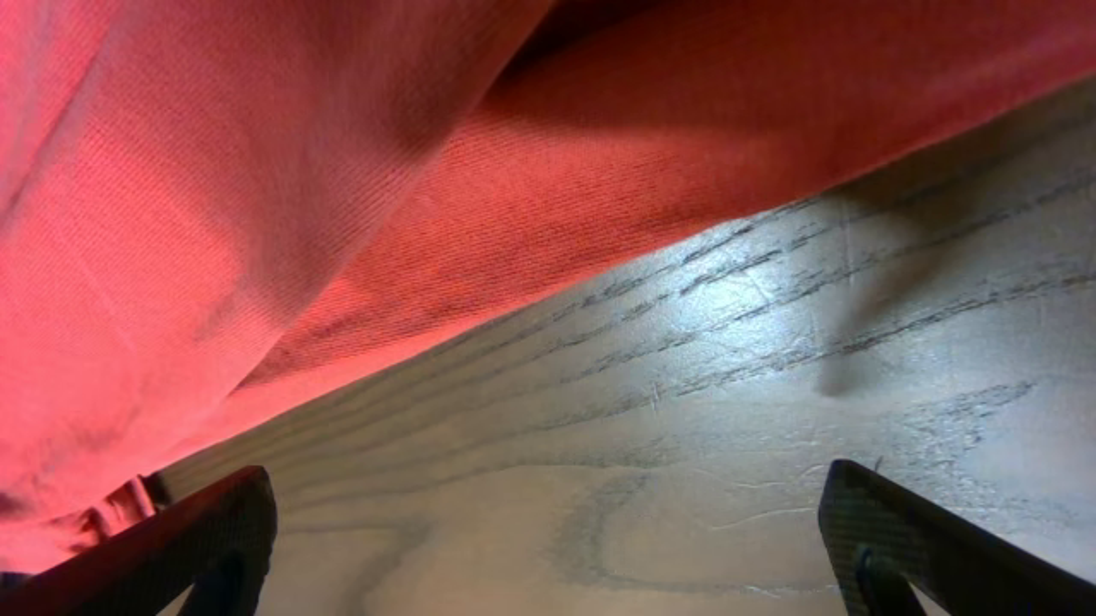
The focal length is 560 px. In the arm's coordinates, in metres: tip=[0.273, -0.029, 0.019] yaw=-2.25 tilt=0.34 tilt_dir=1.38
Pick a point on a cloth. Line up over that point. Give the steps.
Cloth: pixel (314, 178)
Going straight down, the gripper lands at: (589, 380)
Offset right in the image ≈ -0.048 m
Offset up in the image ≈ 0.046 m
Image right, in the arm's axes = (cos(yaw), sin(yaw)) = (cos(-2.25), sin(-2.25)) = (-0.628, -0.778)
Image up, in the arm's axes = (-sin(yaw), cos(yaw)) = (0.778, -0.628)
Move = offset right × image right + offset up × image up = -0.048 × (-0.628, -0.778) + 0.046 × (0.778, -0.628) = (0.066, 0.008) m
Goal = tip + move = (0.273, -0.029) + (0.066, 0.008) = (0.339, -0.021) m
Length of the move = √(0.066² + 0.008²) = 0.066 m
Lined up before the move (within 0.02 m)? 0.066 ≥ 0.02, so no
